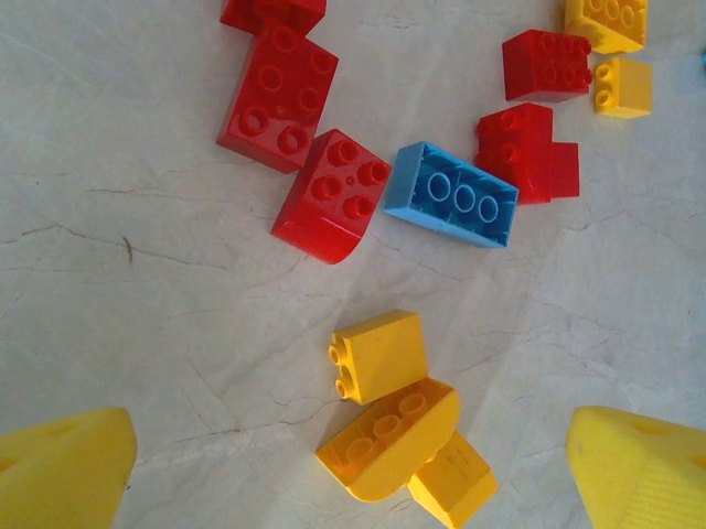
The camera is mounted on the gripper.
### How far off are the gripper fingertips from the red brick at (332,193) (cm)? A rough figure will do.
10 cm, roughly.

